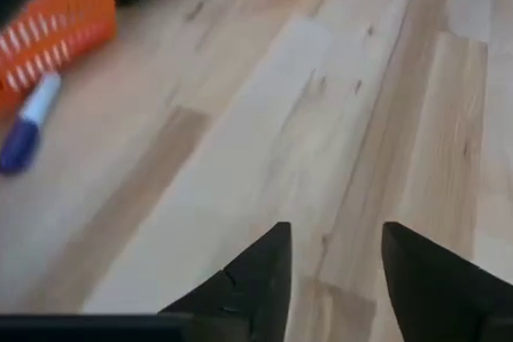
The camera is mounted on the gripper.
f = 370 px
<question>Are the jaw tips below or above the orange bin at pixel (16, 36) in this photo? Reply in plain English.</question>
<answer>The jaw tips appear below the orange bin at pixel (16, 36) in the photo.</answer>
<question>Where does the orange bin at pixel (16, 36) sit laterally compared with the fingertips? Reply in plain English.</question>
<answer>Estimate: 18.9cm to the left.</answer>
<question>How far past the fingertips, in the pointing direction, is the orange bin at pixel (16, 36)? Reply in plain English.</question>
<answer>14.5cm from the fingertips.</answer>
